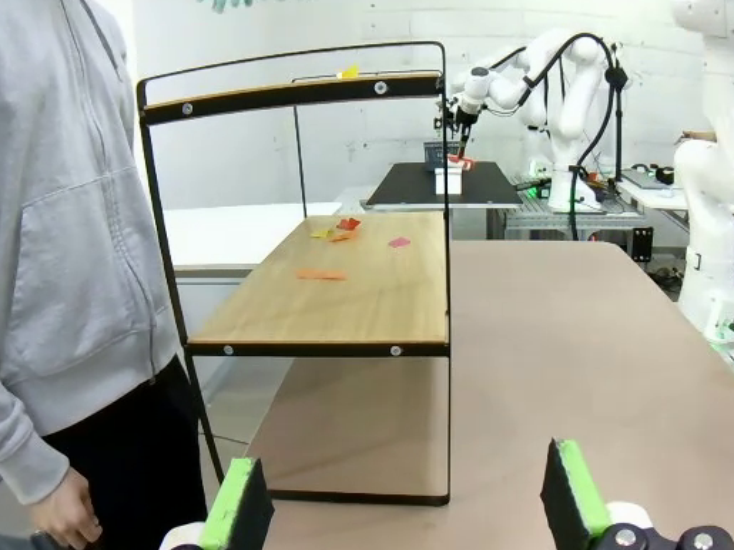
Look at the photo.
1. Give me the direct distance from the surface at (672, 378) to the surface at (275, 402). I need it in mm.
485 mm
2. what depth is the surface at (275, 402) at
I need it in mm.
578 mm
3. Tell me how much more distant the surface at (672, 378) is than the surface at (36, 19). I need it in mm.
98 mm
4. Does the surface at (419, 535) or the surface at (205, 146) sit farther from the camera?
The surface at (205, 146)
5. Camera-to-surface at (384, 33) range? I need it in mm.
3253 mm
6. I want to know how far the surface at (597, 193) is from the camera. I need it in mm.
2055 mm
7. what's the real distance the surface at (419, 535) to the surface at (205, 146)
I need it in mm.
2344 mm
